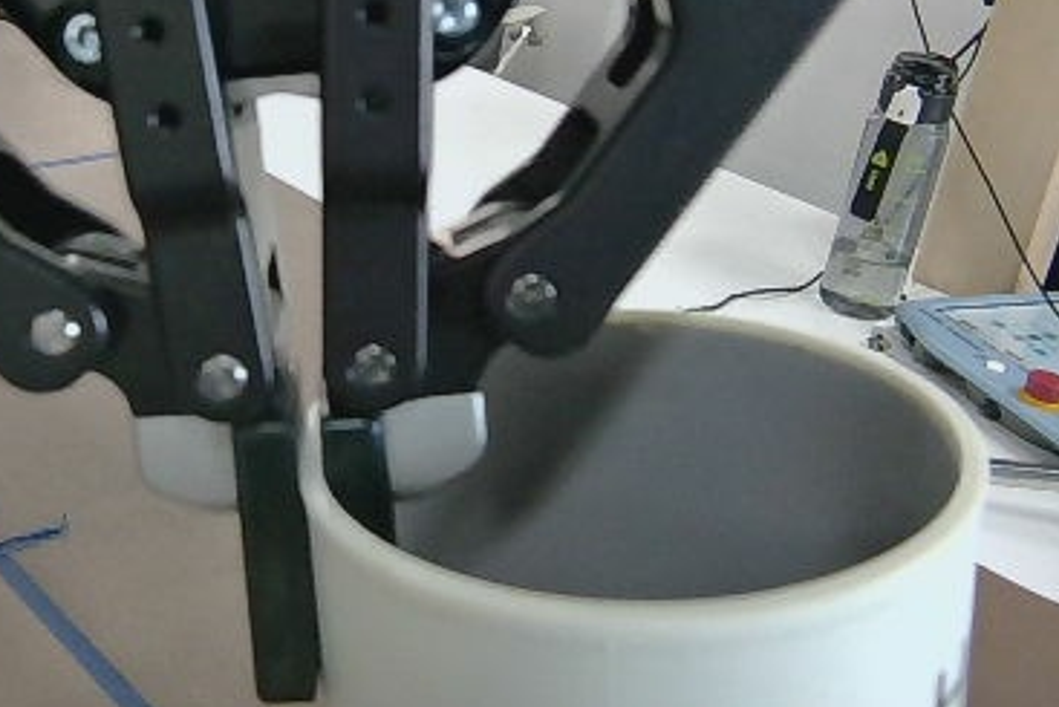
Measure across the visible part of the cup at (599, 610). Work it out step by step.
Actual size ≈ 7.2 cm
Opposite edges: (321, 610), (970, 610)
Size in pixels = 970 - 321 = 649 px
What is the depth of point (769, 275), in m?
1.267
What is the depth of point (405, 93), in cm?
14.5
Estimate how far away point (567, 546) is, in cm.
20.2
